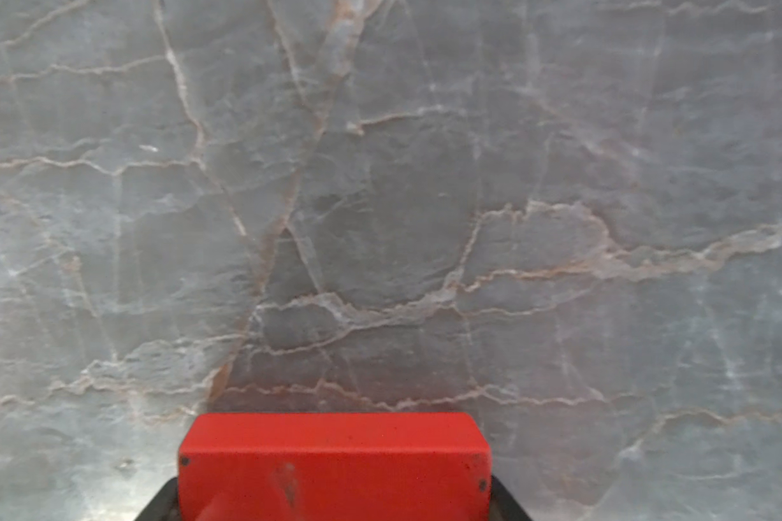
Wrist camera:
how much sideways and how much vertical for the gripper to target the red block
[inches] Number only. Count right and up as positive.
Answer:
+0.0, +0.6
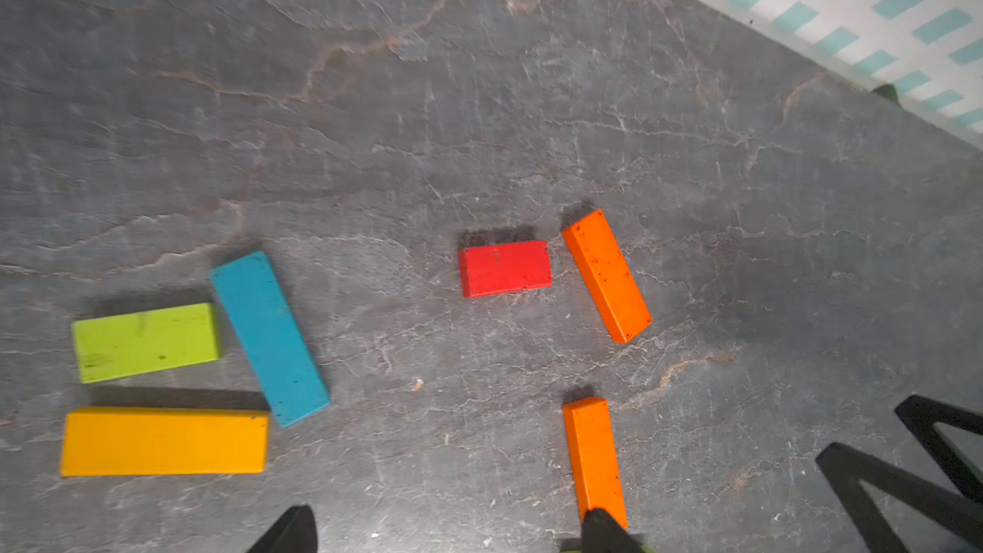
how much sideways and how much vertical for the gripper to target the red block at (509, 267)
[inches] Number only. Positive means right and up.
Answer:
+1.7, +0.1
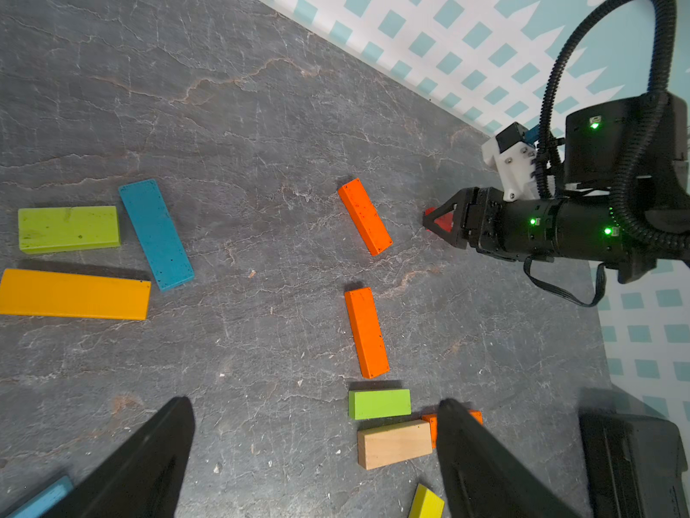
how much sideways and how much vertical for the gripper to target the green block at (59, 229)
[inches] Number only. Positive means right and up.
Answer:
-7.4, +0.2
